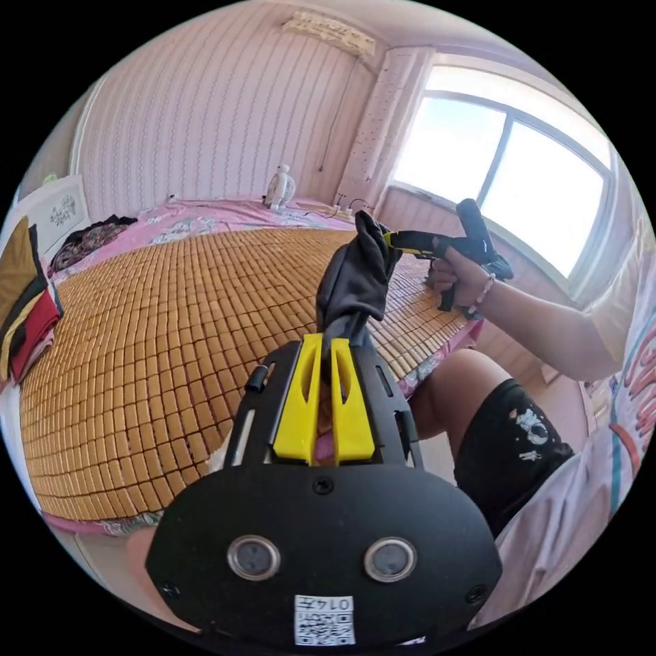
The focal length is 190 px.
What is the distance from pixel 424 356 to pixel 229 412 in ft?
1.51

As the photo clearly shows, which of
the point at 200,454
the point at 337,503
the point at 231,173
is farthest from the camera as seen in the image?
the point at 231,173

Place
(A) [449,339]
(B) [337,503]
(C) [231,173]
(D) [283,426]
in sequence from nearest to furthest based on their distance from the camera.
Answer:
(B) [337,503] < (D) [283,426] < (A) [449,339] < (C) [231,173]

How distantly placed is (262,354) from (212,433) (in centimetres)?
16.8

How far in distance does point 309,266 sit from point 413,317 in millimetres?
391

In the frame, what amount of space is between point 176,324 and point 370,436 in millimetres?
457

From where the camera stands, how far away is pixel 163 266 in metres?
0.48

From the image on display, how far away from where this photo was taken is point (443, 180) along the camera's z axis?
4.733 ft

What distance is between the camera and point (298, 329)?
428 millimetres

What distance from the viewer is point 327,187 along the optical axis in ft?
6.64

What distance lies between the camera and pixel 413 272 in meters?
0.89

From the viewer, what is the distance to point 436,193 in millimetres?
1558

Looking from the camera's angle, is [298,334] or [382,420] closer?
[382,420]

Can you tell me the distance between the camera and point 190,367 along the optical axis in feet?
0.97

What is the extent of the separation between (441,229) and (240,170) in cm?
207.4

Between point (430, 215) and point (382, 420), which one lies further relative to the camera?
point (430, 215)

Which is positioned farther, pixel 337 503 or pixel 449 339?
pixel 449 339

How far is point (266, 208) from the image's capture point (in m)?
1.21

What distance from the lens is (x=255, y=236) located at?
774mm

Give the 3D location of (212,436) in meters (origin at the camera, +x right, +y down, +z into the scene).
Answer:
(-0.172, 0.150, 0.230)

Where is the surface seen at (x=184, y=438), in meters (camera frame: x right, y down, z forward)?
(-0.215, 0.153, 0.212)

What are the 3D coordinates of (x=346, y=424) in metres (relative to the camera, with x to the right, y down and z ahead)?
(0.006, 0.035, 0.070)

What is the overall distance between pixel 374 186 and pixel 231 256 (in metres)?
1.91
